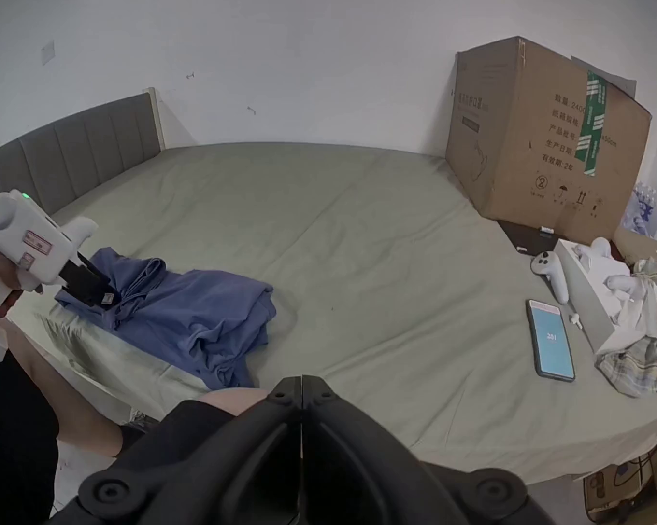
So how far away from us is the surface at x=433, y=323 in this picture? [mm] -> 389 millimeters.
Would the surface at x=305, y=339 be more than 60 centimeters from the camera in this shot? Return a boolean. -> False
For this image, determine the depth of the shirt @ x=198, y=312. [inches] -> 12.2 inches.
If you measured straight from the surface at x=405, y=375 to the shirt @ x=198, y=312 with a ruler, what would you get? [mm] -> 270 millimeters.
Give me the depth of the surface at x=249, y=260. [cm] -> 48.8 centimeters.
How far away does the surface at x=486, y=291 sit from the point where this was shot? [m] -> 0.450 meters.
